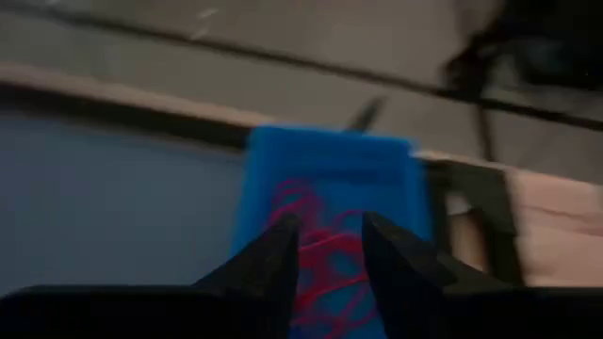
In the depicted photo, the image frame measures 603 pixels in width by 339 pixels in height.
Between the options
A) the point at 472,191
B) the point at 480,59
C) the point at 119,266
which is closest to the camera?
the point at 119,266

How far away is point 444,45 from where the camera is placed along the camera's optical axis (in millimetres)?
1709

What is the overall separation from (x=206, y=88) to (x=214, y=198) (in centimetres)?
124.0

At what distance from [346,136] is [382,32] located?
1.710 metres

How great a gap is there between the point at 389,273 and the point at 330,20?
1.827m

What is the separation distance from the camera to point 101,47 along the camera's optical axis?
1.374 meters

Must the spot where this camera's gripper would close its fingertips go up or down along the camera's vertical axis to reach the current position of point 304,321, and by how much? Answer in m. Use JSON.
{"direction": "down", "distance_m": 0.083}

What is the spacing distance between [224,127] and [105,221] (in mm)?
115

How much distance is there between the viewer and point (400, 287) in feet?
0.249

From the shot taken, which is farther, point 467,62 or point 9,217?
point 467,62

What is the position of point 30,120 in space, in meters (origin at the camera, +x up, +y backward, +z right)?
(0.043, -0.254, -0.229)

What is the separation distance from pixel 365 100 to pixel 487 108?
0.638 meters

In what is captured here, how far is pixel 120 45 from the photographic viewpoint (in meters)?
1.393

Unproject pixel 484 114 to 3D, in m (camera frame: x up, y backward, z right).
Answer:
(0.285, -1.511, 0.896)

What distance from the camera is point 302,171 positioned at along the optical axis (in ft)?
0.832

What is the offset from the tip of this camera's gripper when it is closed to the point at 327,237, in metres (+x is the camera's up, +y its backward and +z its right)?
(-0.032, -0.125, 0.007)

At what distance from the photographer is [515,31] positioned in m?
1.339

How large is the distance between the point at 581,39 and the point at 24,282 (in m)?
2.022

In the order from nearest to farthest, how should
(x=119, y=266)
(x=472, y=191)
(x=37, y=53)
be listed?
1. (x=119, y=266)
2. (x=472, y=191)
3. (x=37, y=53)

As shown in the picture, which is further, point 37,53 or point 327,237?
point 37,53

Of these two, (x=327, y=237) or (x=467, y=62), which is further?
(x=467, y=62)

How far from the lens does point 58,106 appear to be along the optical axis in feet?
0.840

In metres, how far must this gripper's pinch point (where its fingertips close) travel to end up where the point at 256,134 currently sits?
0.116

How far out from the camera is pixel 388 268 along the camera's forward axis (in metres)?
0.083

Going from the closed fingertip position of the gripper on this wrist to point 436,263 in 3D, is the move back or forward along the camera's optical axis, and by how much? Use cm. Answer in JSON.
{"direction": "back", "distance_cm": 4.1}

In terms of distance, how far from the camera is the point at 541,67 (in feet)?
5.193

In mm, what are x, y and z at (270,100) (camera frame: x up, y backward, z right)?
(322, -1382, -149)
